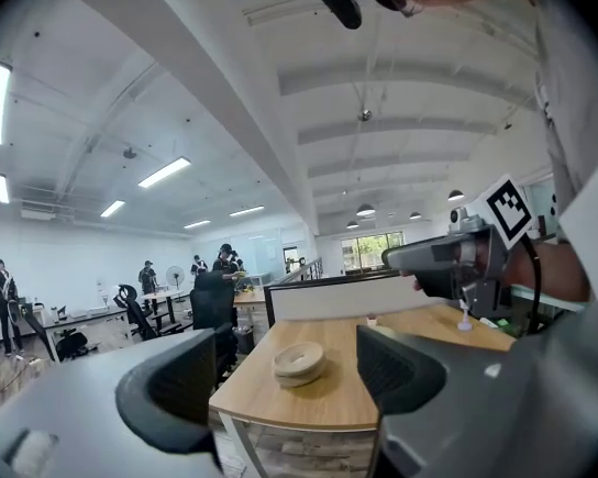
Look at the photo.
The spot at (150, 177) appears at a camera distance of 2.12 m.
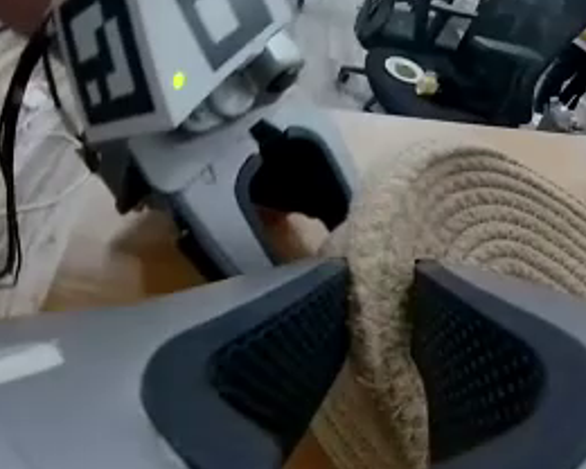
The spot at (345, 89) appears at a camera distance of 1.81 m.
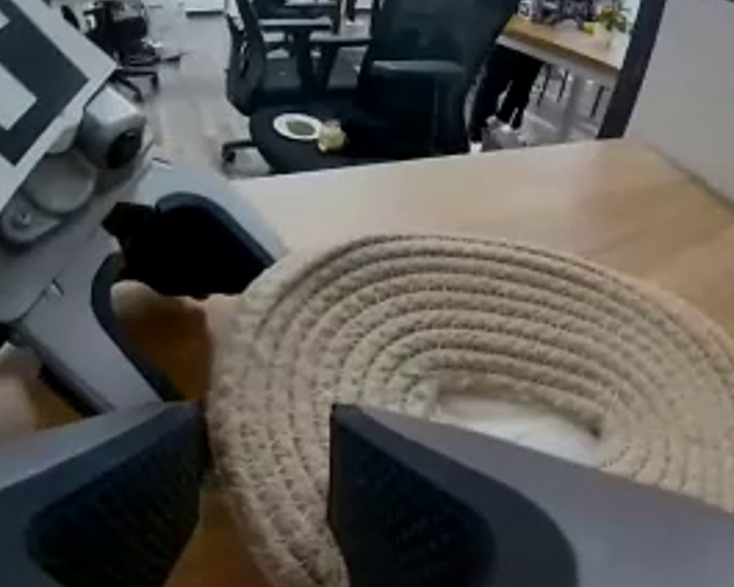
The spot at (389, 178) appears at a camera distance of 0.39 m.
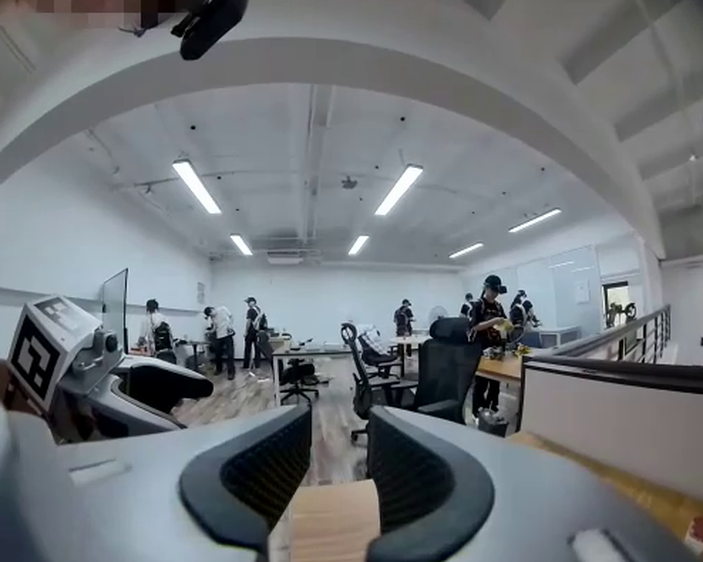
The spot at (393, 313) appears at a camera distance of 5.79 m.
